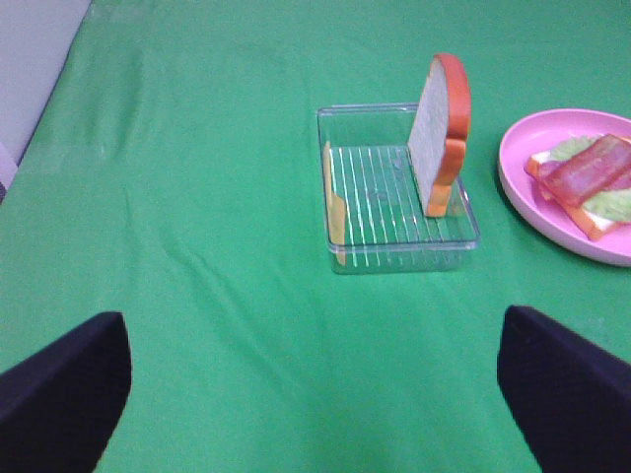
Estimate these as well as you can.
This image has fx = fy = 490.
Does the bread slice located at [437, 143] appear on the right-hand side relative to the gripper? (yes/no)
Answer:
Yes.
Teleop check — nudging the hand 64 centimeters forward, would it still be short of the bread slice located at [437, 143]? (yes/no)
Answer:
No.
